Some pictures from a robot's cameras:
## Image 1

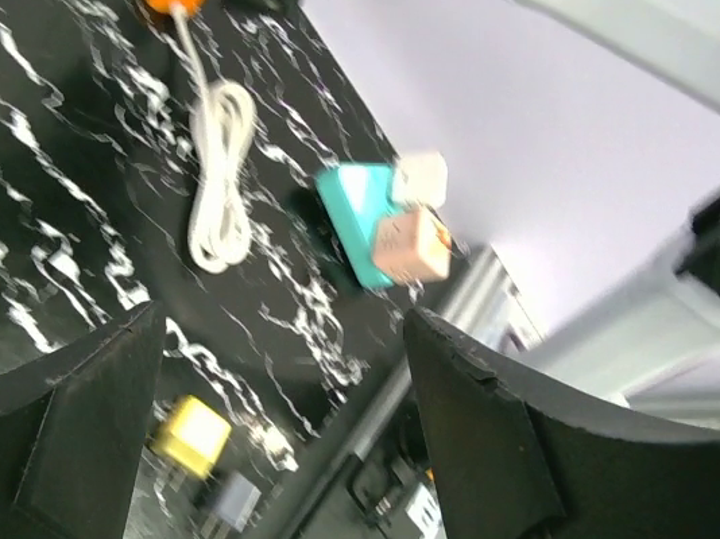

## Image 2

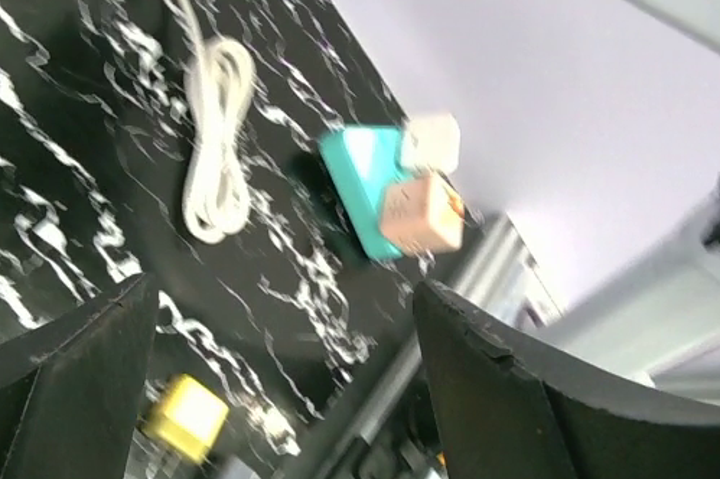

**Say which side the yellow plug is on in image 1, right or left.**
left

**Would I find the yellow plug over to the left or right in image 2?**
left

